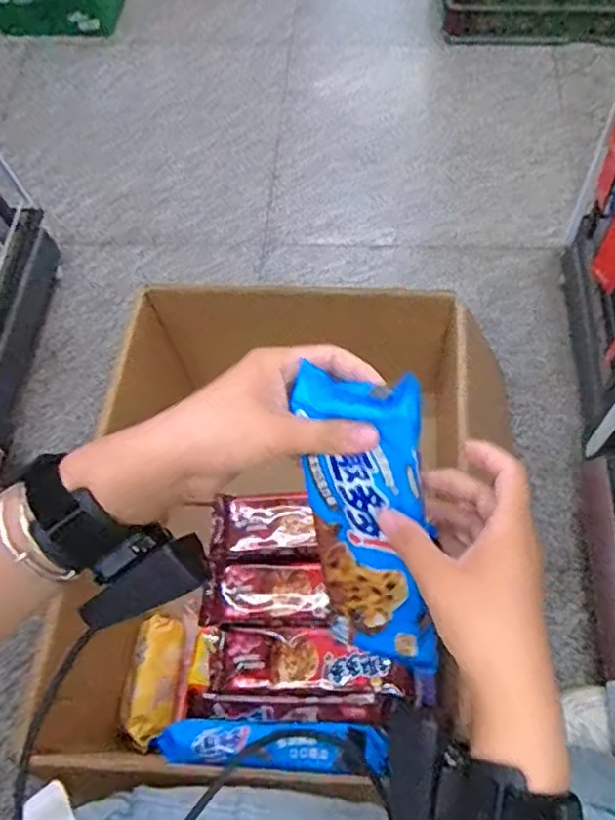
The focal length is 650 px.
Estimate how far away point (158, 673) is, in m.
0.778
